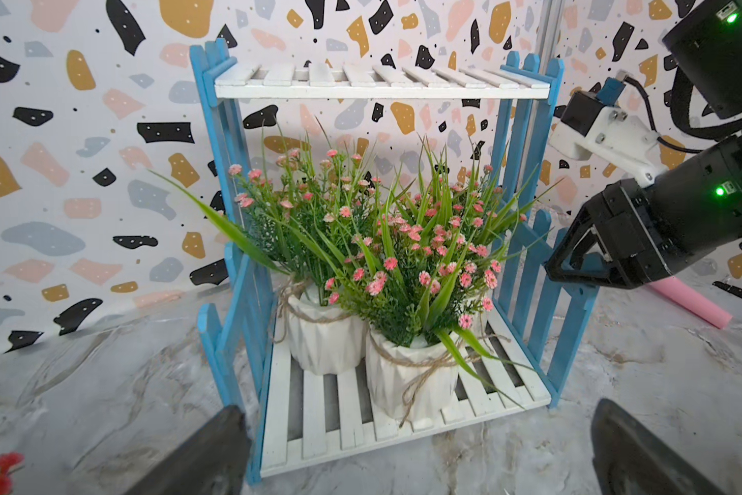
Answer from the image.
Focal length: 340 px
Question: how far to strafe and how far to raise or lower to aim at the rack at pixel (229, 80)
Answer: Left by 13.3 cm / up by 6.4 cm.

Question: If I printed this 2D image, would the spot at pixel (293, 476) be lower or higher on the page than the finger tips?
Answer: Lower.

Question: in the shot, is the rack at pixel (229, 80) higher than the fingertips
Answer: Yes.

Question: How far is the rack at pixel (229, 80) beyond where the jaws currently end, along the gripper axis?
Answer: 19.6 cm.

